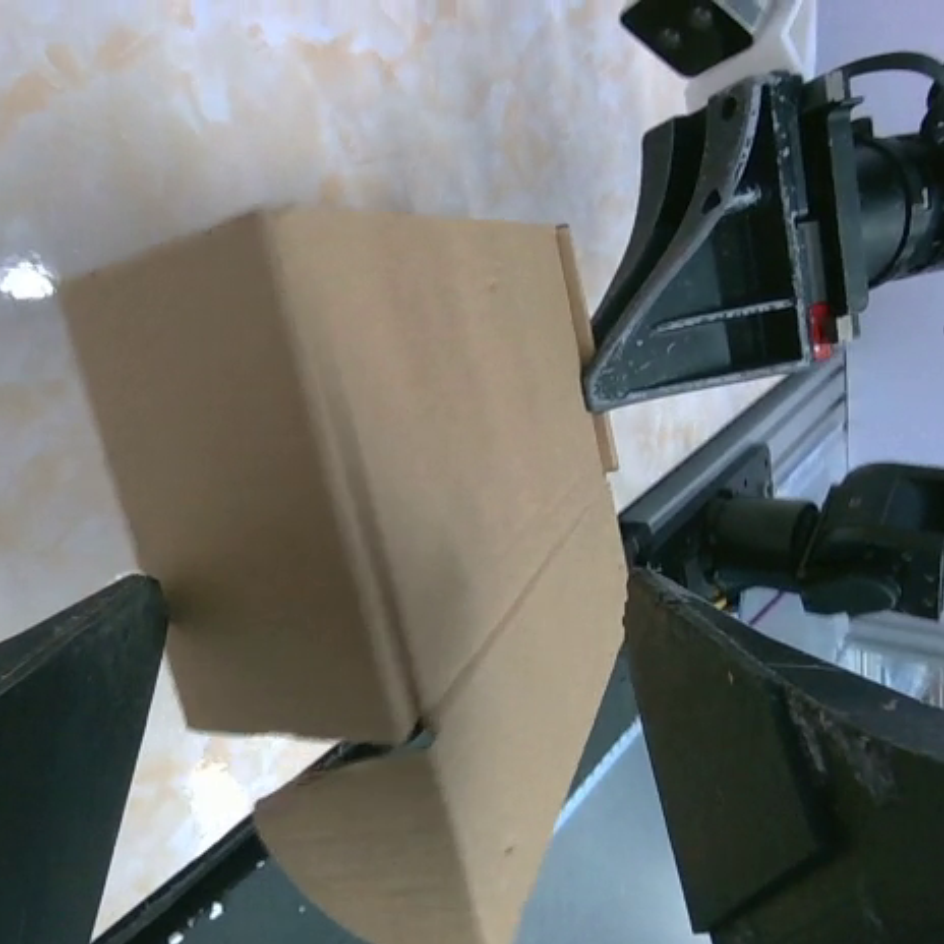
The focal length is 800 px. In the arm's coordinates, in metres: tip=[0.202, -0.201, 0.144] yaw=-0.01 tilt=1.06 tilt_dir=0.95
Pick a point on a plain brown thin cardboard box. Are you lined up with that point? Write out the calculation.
Plain brown thin cardboard box: at (359, 456)
Spot straight below the gripper: (389, 591)
Offset right in the image: about -0.013 m
Offset up in the image: about 0.026 m
Image right, in the arm's axes = (cos(yaw), sin(yaw)) = (cos(-0.01), sin(-0.01)) = (1.000, -0.010)
Image up, in the arm's axes = (-sin(yaw), cos(yaw)) = (0.010, 1.000)
Move = offset right * image right + offset up * image up = -0.013 * (1.000, -0.010) + 0.026 * (0.010, 1.000) = (-0.013, 0.026) m
Goal = tip + move = (0.202, -0.201) + (-0.013, 0.026) = (0.189, -0.175) m
Distance to move = sqrt((-0.013)^2 + 0.026^2) = 0.029 m
Lined up (within 0.02 m)? 0.029 >= 0.02, so no
